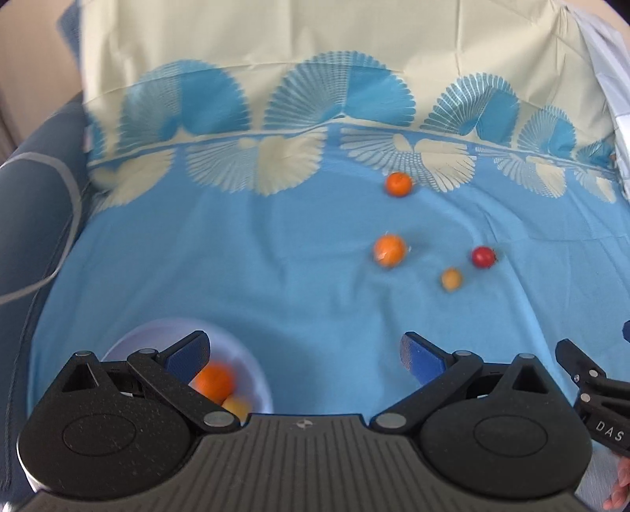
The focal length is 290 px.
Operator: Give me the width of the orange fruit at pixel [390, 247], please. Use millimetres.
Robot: That'd be about 41 mm.
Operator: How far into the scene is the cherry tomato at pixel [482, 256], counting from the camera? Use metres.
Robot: I'd say 0.337 m.
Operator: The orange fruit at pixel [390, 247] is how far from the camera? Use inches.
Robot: The orange fruit at pixel [390, 247] sits about 13.1 in away.
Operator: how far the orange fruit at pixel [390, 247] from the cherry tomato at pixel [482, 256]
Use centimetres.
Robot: ~13.4 cm
